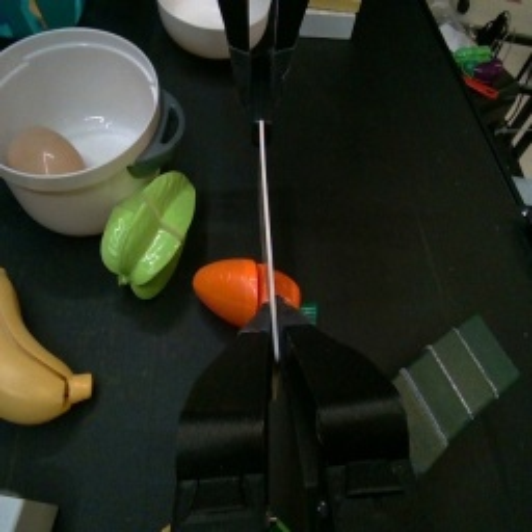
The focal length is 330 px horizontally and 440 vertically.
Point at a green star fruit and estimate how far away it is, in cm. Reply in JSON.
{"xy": [142, 229], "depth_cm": 19.8}
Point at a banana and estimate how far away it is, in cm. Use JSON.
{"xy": [32, 375], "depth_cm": 17.4}
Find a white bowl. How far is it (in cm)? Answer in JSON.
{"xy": [198, 34], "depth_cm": 32.1}
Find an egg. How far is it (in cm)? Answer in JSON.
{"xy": [50, 152], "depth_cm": 21.8}
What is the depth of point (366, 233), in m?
0.279
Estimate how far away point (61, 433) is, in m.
0.185
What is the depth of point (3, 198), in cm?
24.5
